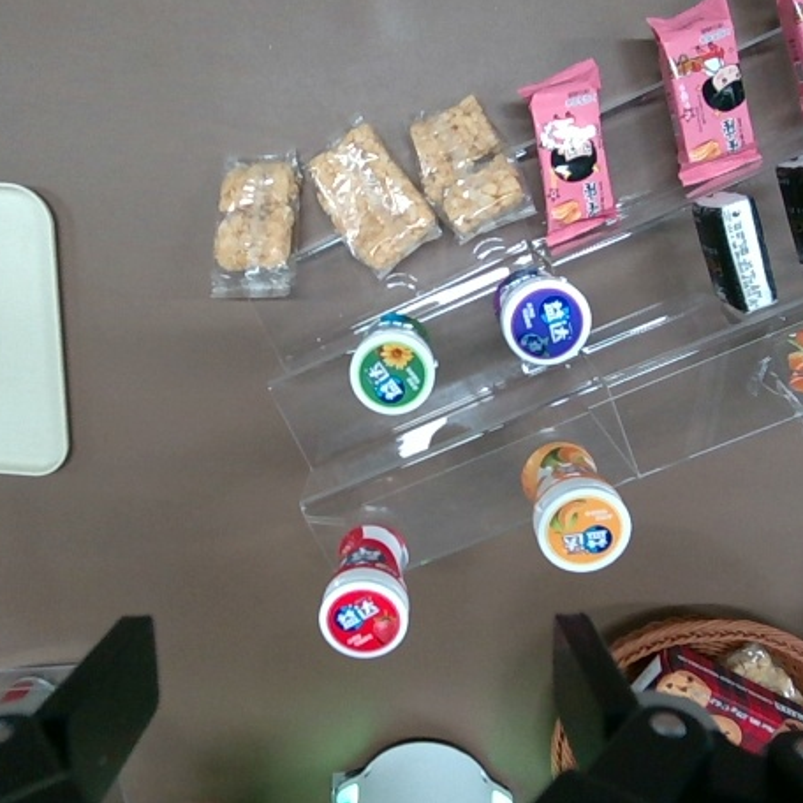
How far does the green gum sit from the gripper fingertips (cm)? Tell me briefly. From the fingertips, the distance to the green gum comes to 28.9 cm.
